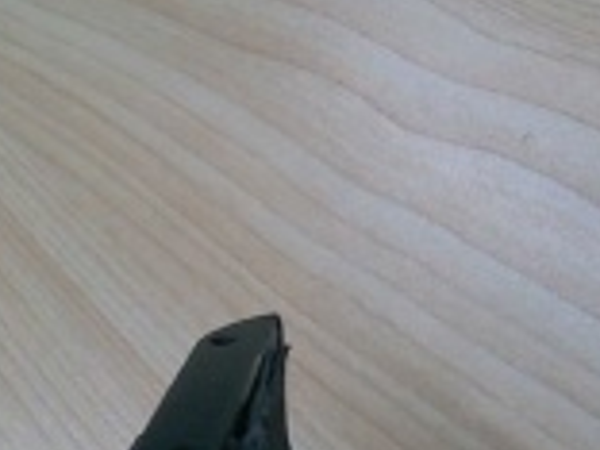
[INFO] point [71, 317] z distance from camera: 6.8 in
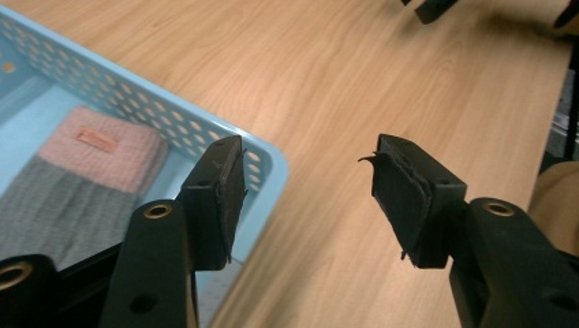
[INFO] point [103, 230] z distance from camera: 8.2 in
